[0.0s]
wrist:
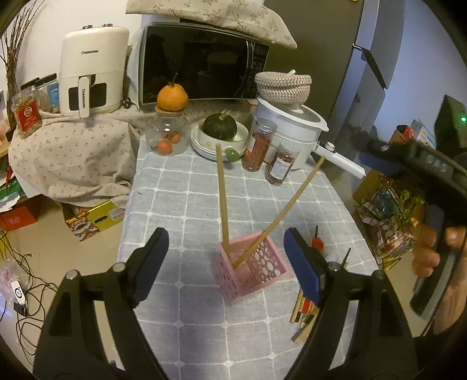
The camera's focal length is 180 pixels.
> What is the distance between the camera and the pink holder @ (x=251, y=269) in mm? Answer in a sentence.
The camera sees the pink holder @ (x=251, y=269) at a depth of 289 mm.
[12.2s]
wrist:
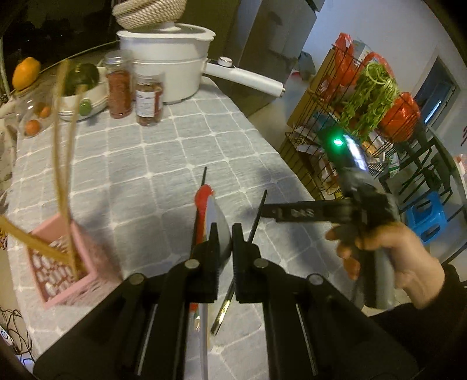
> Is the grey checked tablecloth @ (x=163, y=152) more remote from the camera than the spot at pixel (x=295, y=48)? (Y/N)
N
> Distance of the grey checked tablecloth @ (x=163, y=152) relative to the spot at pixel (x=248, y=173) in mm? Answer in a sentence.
The distance from the spot at pixel (x=248, y=173) to the grey checked tablecloth @ (x=163, y=152) is 160 mm.
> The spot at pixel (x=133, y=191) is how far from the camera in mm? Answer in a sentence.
The distance between the lens and the spot at pixel (x=133, y=191) is 252 mm.
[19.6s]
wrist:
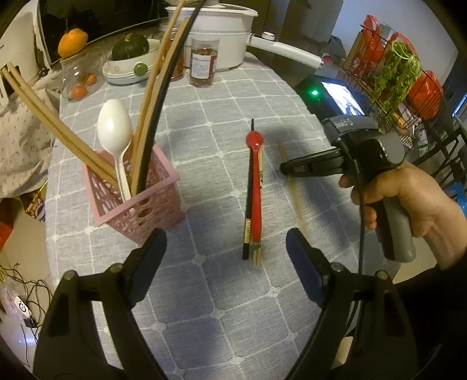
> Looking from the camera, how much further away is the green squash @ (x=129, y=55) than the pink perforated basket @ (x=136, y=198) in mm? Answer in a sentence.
The additional distance from the camera to the green squash @ (x=129, y=55), beyond the pink perforated basket @ (x=136, y=198), is 171 mm.
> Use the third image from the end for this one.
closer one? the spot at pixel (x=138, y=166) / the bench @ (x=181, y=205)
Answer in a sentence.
Between the spot at pixel (x=138, y=166) and the bench @ (x=181, y=205), the lens is nearest to the bench @ (x=181, y=205).
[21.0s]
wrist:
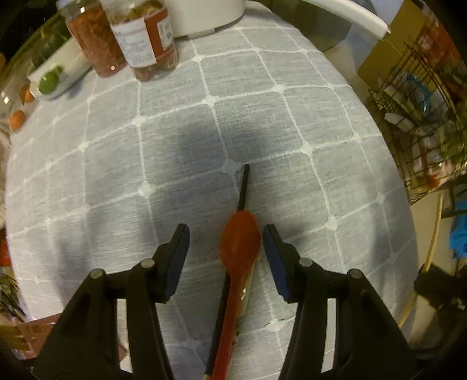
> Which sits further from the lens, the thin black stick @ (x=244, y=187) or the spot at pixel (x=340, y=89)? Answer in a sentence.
Comparing the spot at pixel (x=340, y=89) with the thin black stick @ (x=244, y=187), the object at greater depth is the spot at pixel (x=340, y=89).
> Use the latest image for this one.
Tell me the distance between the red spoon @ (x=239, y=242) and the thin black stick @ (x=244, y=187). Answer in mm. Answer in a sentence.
The segment joining the red spoon @ (x=239, y=242) and the thin black stick @ (x=244, y=187) has a length of 44 mm.
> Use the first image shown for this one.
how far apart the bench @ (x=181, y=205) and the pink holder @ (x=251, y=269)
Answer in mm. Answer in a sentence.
In the real scene, the bench @ (x=181, y=205) and the pink holder @ (x=251, y=269) are separated by 194 mm, point to point.
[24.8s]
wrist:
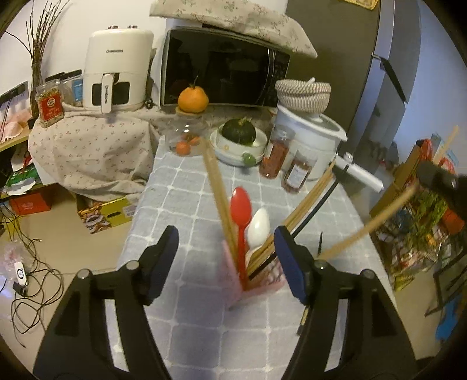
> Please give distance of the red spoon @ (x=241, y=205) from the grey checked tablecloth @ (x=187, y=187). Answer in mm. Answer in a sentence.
Going straight from the red spoon @ (x=241, y=205) to the grey checked tablecloth @ (x=187, y=187) covers 253 mm.
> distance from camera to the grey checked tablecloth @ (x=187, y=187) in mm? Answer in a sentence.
Seen from the camera, the grey checked tablecloth @ (x=187, y=187) lies at a depth of 411 mm.
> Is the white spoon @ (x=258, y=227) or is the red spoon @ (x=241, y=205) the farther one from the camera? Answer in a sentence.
Looking at the white spoon @ (x=258, y=227) and the red spoon @ (x=241, y=205), the one further back is the white spoon.
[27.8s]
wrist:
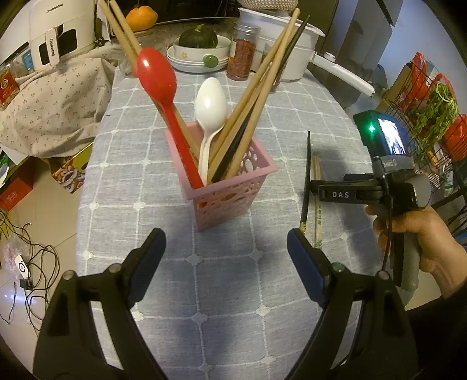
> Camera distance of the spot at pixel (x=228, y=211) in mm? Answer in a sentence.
The picture puts the spot at pixel (x=228, y=211) at a depth of 191 mm.
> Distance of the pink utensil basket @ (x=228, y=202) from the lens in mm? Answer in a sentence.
From where the picture was taken, the pink utensil basket @ (x=228, y=202) is about 167 mm away.
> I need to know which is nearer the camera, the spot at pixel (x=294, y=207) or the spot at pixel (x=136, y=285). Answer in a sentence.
Between the spot at pixel (x=294, y=207) and the spot at pixel (x=136, y=285), the one that comes first in depth is the spot at pixel (x=136, y=285).
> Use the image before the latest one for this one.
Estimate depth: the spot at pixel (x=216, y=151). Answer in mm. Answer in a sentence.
The distance from the camera to the spot at pixel (x=216, y=151) is 494 mm.
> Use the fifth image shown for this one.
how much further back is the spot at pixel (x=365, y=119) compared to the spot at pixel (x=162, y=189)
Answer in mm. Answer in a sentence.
The spot at pixel (x=365, y=119) sits deeper in the scene than the spot at pixel (x=162, y=189), by 92 mm.
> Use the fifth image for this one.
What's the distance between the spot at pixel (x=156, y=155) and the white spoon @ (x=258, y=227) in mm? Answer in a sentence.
Between the spot at pixel (x=156, y=155) and the white spoon @ (x=258, y=227), the distance is 402 mm.
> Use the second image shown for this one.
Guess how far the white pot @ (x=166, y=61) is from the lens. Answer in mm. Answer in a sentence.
The white pot @ (x=166, y=61) lies at roughly 282 mm from the camera.
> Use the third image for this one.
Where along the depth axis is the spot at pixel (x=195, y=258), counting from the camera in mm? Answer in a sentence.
From the lens, the spot at pixel (x=195, y=258) is about 196 mm away.
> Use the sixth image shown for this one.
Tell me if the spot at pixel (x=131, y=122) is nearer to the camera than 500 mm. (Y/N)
Y
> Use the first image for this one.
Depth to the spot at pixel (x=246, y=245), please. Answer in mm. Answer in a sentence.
In camera coordinates, the spot at pixel (x=246, y=245) has a depth of 247 mm.
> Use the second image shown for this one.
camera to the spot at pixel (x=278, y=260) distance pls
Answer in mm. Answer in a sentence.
By my estimate, the spot at pixel (x=278, y=260) is 245 mm from the camera.
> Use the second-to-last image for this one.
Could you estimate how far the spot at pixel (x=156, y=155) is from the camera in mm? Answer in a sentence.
The spot at pixel (x=156, y=155) lies at roughly 499 mm from the camera.
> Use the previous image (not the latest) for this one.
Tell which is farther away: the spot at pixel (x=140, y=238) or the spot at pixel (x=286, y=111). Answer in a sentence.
Ranking the spot at pixel (x=140, y=238) and the spot at pixel (x=286, y=111) by depth, the farther comes out as the spot at pixel (x=286, y=111).
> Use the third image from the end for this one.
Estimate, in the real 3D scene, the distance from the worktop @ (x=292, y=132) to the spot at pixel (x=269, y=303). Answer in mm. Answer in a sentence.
Going straight from the worktop @ (x=292, y=132) to the spot at pixel (x=269, y=303) covers 148 mm.
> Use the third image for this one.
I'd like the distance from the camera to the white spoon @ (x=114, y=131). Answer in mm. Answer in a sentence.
The distance from the camera to the white spoon @ (x=114, y=131) is 130 mm.
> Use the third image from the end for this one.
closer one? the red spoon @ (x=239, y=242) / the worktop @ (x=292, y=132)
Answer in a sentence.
Weighing the red spoon @ (x=239, y=242) against the worktop @ (x=292, y=132) for camera distance, the nearer is the red spoon.
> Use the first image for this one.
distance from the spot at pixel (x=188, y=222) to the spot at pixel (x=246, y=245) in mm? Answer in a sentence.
The straight-line distance between the spot at pixel (x=188, y=222) and the spot at pixel (x=246, y=245) is 143 mm.
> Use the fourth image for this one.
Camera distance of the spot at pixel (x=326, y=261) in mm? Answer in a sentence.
Seen from the camera, the spot at pixel (x=326, y=261) lies at a depth of 123 mm.
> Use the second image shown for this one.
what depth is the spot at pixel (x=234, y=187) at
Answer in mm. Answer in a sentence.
Relative to the camera, the spot at pixel (x=234, y=187) sits at a depth of 305 mm.
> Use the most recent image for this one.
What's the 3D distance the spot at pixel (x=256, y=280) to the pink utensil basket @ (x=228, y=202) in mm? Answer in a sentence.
The direct distance between the spot at pixel (x=256, y=280) and the pink utensil basket @ (x=228, y=202) works out to 101 mm.
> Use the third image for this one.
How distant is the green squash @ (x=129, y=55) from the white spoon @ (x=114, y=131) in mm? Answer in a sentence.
Between the white spoon @ (x=114, y=131) and the green squash @ (x=129, y=55), the distance is 326 mm.
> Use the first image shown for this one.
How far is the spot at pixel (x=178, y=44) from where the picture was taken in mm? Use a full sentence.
The camera's distance to the spot at pixel (x=178, y=44) comes out to 370 mm.
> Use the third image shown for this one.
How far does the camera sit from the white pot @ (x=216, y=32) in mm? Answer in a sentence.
The picture puts the white pot @ (x=216, y=32) at a depth of 291 mm.
